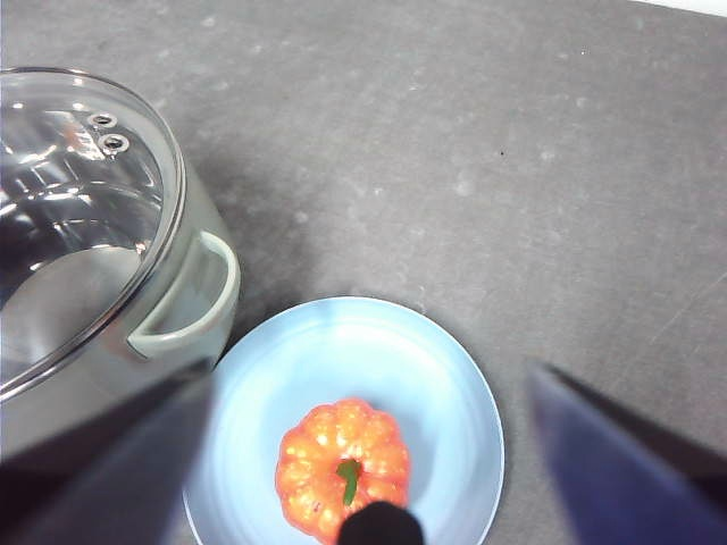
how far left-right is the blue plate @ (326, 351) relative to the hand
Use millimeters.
Roughly 33 mm to the left.
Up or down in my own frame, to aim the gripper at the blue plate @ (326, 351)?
You'd move down.
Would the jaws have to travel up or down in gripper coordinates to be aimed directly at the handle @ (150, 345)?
It's down.
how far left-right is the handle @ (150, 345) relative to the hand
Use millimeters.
Roughly 111 mm to the left.
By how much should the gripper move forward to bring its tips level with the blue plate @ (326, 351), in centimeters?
21.2 cm ahead.
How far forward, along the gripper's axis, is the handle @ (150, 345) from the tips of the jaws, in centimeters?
Estimated 11.2 cm.
